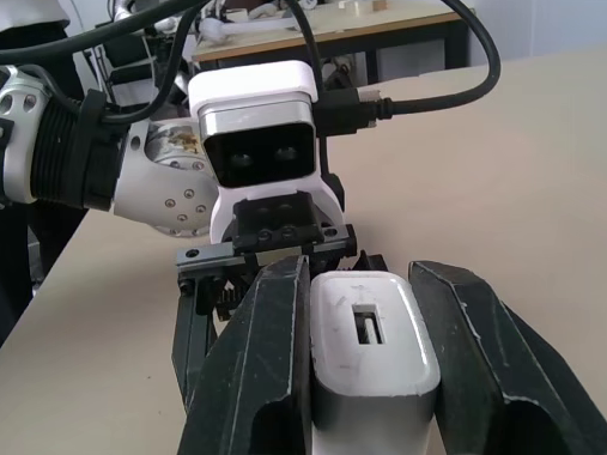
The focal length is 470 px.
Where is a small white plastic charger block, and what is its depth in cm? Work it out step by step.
Pixel: (252, 82)
Edges: (189, 93), (313, 79)
Size in the image = √((313 − 189)² + (93 − 79)²) = 125 px
Actual size ≈ 4.6 cm
Distance = focal length × actual size / size in the image = 470 × 4.6 / 125 = 17.3 cm
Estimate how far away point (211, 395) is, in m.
0.061
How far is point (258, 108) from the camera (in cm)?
17.3
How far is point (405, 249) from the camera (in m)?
0.312
